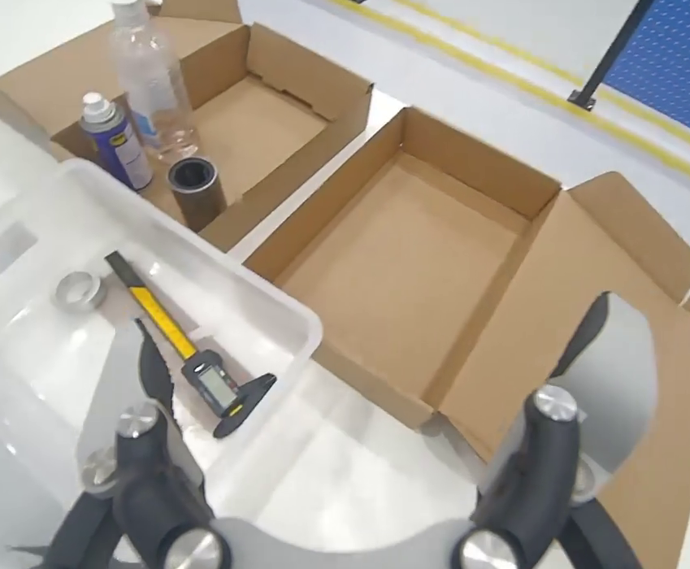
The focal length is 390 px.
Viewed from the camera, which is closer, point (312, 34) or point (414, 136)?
point (414, 136)

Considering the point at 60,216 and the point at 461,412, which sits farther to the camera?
the point at 60,216

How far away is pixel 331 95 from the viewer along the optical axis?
0.527 m

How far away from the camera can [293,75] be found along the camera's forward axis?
1.782 feet

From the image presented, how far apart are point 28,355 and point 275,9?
7.982ft

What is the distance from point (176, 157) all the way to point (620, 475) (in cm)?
59.2

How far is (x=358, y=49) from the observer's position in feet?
6.740

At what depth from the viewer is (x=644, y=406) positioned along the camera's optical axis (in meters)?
0.080

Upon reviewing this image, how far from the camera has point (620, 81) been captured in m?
1.940

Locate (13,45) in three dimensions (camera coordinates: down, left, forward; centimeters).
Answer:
(-38.4, 53.1, 59.3)

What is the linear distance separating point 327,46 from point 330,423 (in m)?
2.173

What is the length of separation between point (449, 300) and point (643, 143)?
214.9 centimetres

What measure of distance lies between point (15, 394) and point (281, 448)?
24.6 centimetres

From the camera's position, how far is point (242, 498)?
31.8 cm

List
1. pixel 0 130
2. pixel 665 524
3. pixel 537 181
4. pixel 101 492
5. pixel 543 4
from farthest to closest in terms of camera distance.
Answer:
pixel 543 4, pixel 0 130, pixel 537 181, pixel 665 524, pixel 101 492

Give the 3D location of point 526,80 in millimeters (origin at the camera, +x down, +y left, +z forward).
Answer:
(-1079, -962, 2048)

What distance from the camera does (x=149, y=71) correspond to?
15.19 inches

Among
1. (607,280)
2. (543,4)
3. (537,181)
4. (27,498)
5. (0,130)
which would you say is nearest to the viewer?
(27,498)

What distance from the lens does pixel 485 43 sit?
7.142 ft

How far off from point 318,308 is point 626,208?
36.3 cm

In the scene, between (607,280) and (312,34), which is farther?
(312,34)

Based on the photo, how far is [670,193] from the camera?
174.6cm

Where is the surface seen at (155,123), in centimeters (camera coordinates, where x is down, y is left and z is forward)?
(-18.0, 21.2, 43.6)
